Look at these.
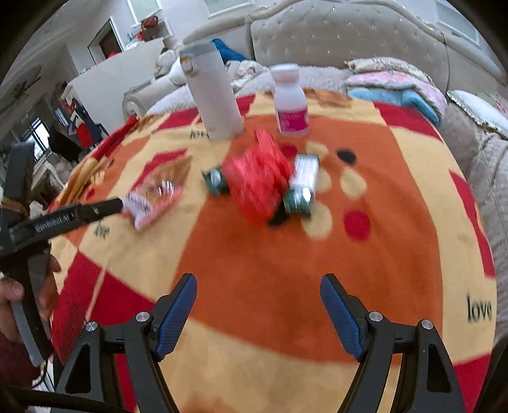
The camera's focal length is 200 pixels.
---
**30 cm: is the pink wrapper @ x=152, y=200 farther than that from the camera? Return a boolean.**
false

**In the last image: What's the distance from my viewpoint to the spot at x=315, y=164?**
18.9 cm

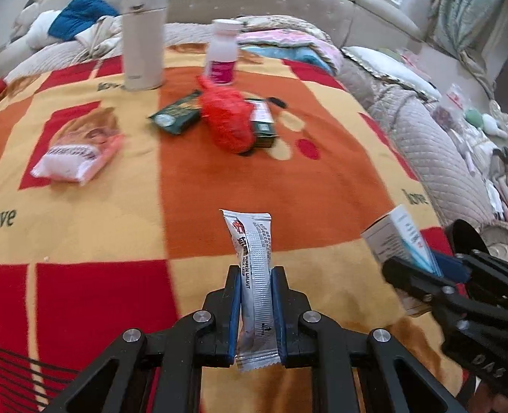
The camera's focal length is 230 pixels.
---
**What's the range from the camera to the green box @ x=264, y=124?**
23.5 cm

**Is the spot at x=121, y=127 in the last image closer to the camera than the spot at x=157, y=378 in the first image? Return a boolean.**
false

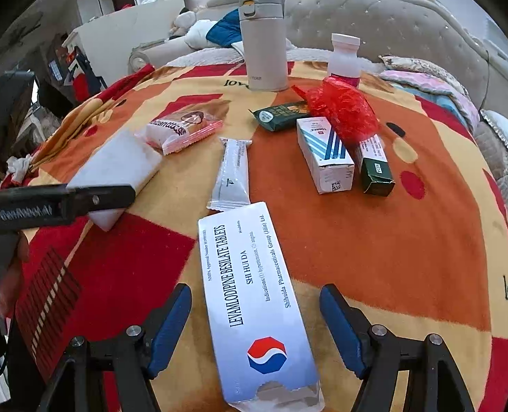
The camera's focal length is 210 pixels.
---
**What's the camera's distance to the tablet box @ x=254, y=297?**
9.6 cm

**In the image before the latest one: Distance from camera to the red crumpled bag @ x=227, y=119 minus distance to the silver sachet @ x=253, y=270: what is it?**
8.9 cm

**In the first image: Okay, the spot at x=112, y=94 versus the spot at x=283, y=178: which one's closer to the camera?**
the spot at x=283, y=178

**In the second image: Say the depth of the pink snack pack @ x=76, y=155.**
15.4 cm

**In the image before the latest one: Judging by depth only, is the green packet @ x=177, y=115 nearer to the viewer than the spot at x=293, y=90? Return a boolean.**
true

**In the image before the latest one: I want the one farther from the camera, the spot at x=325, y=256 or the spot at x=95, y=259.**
the spot at x=325, y=256

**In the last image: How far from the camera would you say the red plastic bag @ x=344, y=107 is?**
15.2 cm

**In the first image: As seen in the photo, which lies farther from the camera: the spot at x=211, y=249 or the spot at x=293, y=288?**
the spot at x=211, y=249

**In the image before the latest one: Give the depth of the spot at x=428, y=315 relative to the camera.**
16.0 cm

